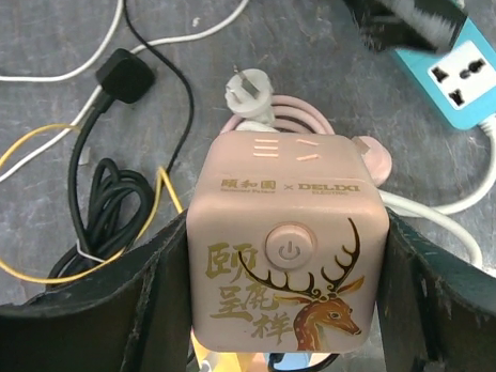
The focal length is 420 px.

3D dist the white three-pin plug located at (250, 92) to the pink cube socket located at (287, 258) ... 19 cm
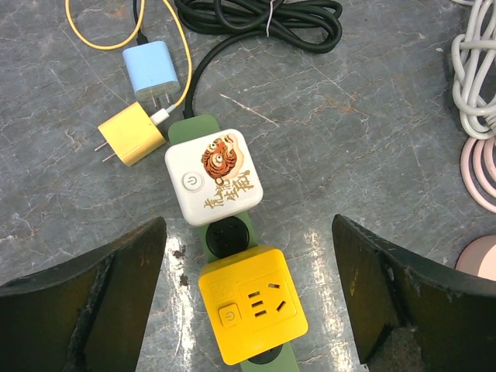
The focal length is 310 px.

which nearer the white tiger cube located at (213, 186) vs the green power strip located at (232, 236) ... The white tiger cube
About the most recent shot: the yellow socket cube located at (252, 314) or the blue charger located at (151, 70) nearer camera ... The yellow socket cube
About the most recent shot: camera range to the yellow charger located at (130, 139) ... 27 cm
